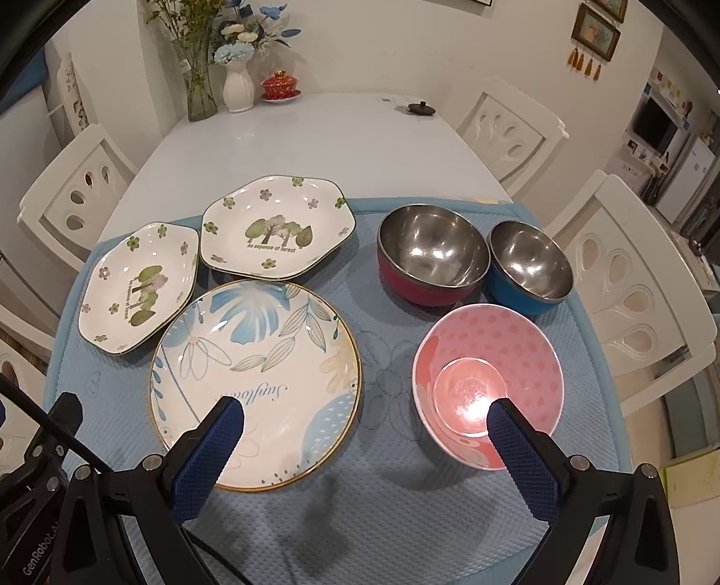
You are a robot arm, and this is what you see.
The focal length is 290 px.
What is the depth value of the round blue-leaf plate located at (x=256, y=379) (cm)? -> Roughly 24.6 centimetres from the viewpoint.
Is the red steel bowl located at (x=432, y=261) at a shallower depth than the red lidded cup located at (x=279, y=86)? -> yep
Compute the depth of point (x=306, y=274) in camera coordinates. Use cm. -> Close to 31.8 centimetres.
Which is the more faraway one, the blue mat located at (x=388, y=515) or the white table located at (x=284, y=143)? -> Probably the white table.
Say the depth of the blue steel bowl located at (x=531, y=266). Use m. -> Approximately 0.313 metres.
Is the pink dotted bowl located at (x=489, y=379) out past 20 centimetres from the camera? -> yep
